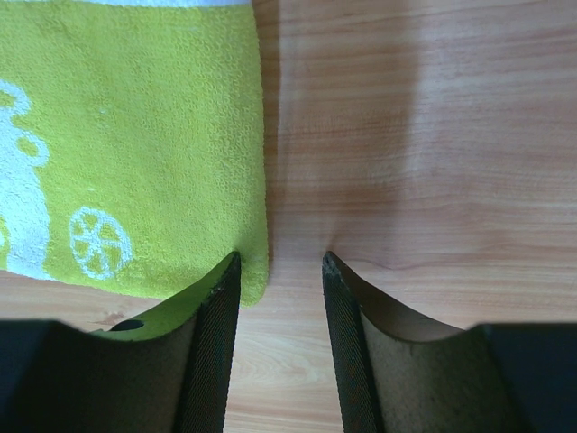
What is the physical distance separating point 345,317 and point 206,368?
3.8 centimetres

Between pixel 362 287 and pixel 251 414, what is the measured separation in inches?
6.83

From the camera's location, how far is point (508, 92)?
0.104 m

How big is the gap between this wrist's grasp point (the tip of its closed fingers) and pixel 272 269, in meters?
0.011

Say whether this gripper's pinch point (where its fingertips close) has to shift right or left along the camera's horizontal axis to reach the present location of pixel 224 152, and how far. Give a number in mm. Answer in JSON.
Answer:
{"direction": "left", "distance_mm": 21}

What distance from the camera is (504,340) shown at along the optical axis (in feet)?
0.110

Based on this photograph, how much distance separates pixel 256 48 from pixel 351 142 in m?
0.044

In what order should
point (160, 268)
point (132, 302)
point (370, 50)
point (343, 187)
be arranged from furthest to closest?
point (132, 302) > point (160, 268) > point (343, 187) > point (370, 50)

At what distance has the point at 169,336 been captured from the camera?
0.062 meters

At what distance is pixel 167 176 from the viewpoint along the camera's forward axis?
134 millimetres

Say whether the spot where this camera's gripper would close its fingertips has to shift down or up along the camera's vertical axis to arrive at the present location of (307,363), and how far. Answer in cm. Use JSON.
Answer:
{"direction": "down", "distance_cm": 6.1}

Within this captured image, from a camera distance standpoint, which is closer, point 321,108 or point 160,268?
point 321,108

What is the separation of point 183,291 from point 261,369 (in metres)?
0.120

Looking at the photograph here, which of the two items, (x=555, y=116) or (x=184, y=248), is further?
(x=184, y=248)

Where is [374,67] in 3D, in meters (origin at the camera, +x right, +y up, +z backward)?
(0.028, 0.046, -0.107)

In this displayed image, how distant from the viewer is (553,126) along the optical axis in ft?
0.350

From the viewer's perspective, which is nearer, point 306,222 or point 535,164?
point 535,164

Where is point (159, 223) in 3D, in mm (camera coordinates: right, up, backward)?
(-52, -3, -145)

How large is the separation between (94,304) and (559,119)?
0.227 metres

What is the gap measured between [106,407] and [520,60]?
12.6 centimetres

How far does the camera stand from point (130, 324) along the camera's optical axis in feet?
0.251

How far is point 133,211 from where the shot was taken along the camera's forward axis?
144 millimetres

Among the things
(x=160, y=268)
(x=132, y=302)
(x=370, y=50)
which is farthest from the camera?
(x=132, y=302)

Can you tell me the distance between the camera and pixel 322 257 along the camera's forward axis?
15.0cm

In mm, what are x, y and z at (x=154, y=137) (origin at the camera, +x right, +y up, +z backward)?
(-47, 28, -127)

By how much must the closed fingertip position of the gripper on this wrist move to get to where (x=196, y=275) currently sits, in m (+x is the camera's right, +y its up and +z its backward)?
(-0.038, -0.007, -0.007)

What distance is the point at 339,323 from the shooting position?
0.102 meters
